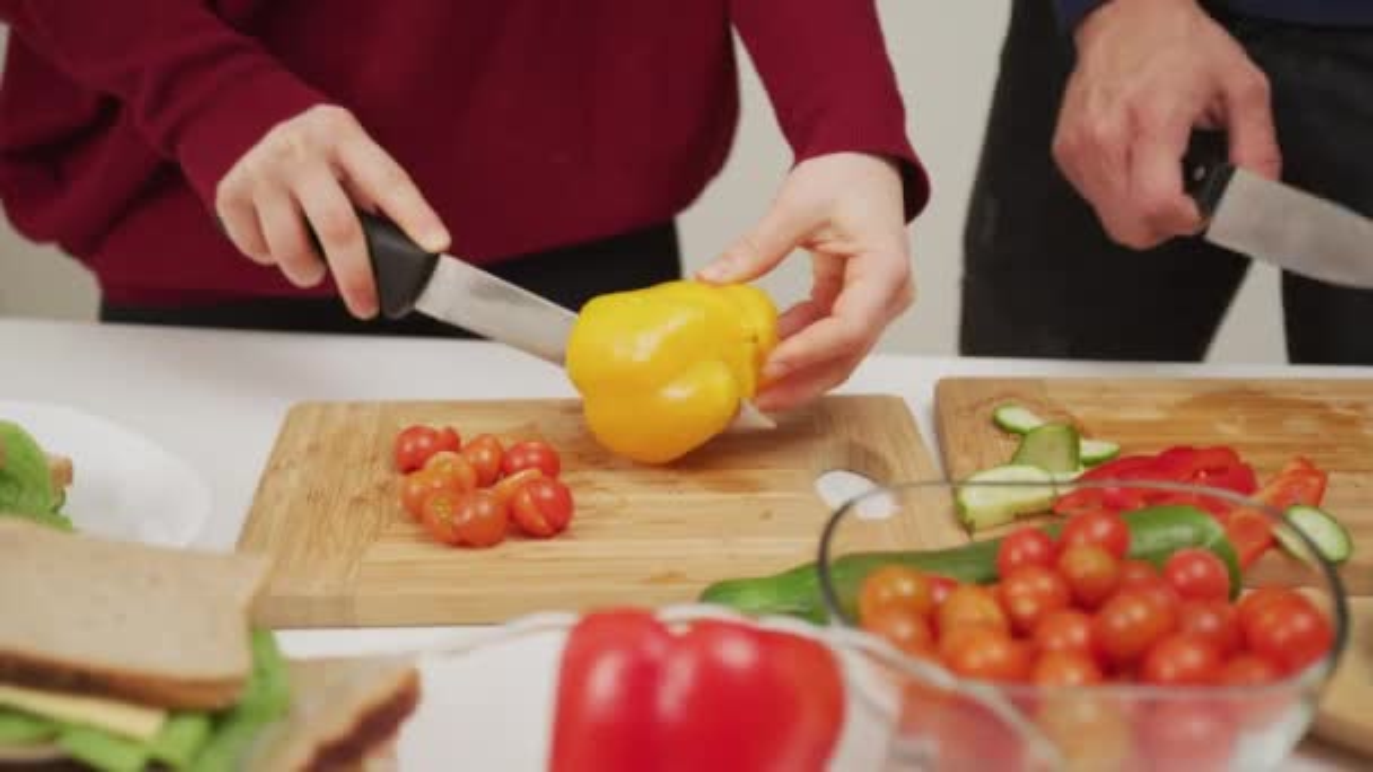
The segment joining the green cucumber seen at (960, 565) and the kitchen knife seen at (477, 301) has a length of 33 centimeters.
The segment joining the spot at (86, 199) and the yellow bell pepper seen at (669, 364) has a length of 36 centimeters.
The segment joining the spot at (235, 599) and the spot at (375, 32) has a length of 46 centimeters.
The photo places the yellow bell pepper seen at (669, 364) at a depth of 137 centimeters.
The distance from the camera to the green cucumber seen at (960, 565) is 118 centimeters.
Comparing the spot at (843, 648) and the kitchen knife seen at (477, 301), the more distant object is the kitchen knife seen at (477, 301).
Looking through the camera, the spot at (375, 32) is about 146 centimeters away.
